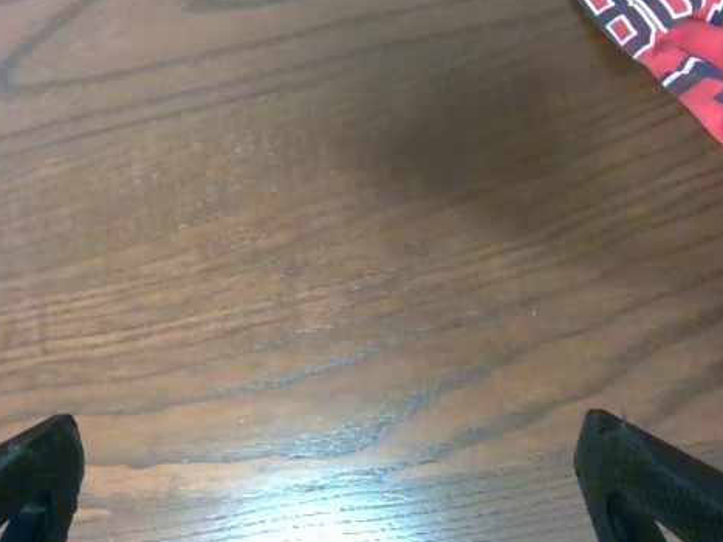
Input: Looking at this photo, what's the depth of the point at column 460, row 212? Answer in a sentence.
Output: The point at column 460, row 212 sits 23.0cm from the camera.
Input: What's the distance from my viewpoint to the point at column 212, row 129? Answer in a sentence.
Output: The estimated depth of the point at column 212, row 129 from the camera is 25.3cm.
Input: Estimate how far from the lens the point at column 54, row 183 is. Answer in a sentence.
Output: The point at column 54, row 183 appears at a camera distance of 26.4cm.
